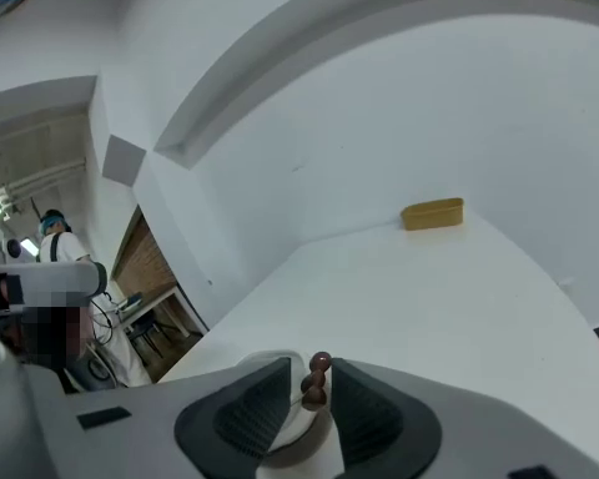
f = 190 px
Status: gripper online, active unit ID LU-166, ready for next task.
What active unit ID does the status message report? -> LU-166
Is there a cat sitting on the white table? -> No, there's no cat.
I'm trying to figure out how much farther back the small tan block at column 431, row 213 is than the spot at pixel column 473, row 267. Any idea in inches? -> 6.8 inches
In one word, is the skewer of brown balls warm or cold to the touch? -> Unknown
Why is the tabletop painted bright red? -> The tabletop isn't red; it's white.
Next, the distance between the small tan block at column 431, row 213 and the spot at pixel column 473, row 267. Answer in inches. -> 8.2 inches
